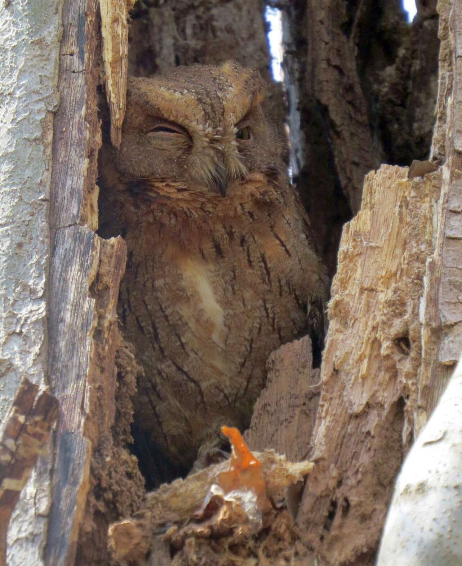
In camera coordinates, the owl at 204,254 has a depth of 569 mm.
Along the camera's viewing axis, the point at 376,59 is 691 mm out.
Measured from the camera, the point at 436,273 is 423 mm away.
